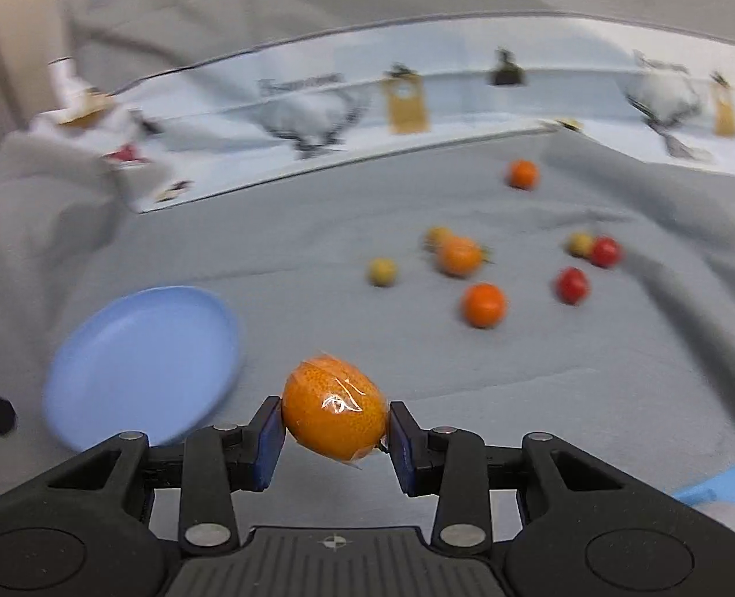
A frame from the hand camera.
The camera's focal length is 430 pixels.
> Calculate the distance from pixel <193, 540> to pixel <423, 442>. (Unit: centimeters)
Looks like 6.4 centimeters.
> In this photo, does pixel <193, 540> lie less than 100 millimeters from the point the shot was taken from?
yes
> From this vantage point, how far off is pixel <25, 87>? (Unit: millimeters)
It's about 765 millimeters away.
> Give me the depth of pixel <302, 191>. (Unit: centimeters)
About 56.5 centimeters.
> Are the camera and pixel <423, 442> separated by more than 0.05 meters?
yes
